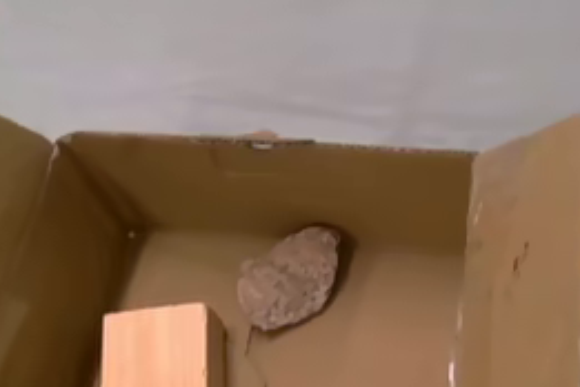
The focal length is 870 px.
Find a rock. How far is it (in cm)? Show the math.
Location: (285, 285)
Opposite edges: (243, 311), (336, 254)
Span in pixels = sqrt((336 - 243)^2 + (311 - 254)^2) = 109 px
Physical span ≈ 6.0 cm
Depth = focal length * physical span / span in pixels = 870 * 6.0 / 109 = 47.9 cm
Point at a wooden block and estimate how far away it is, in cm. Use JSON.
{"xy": [161, 363], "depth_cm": 45.3}
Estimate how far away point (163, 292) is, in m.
0.516
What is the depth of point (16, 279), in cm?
43.5
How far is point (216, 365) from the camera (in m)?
0.466
